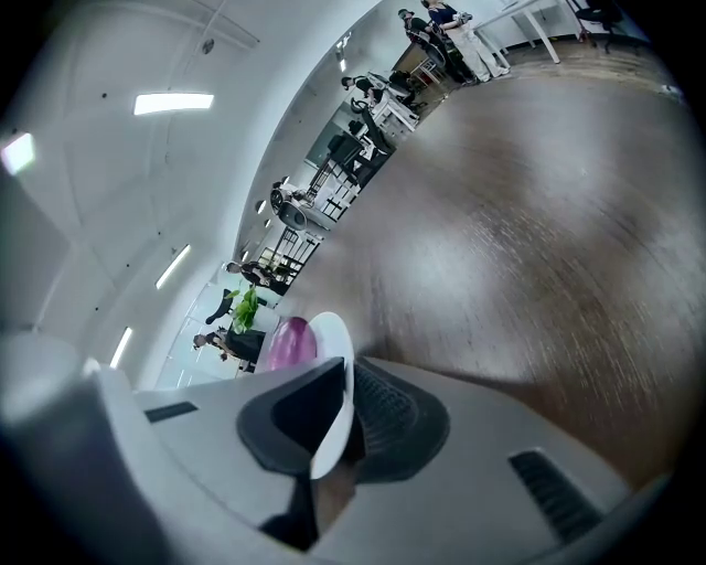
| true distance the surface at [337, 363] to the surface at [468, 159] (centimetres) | 24.8 |
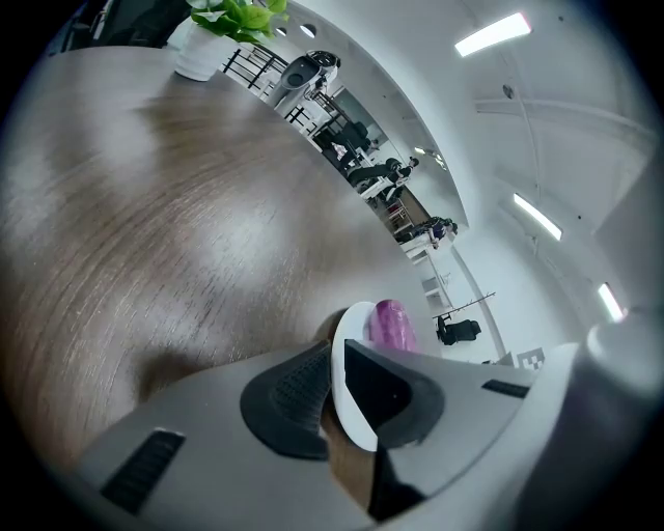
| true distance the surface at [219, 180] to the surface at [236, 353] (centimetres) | 14.1 |
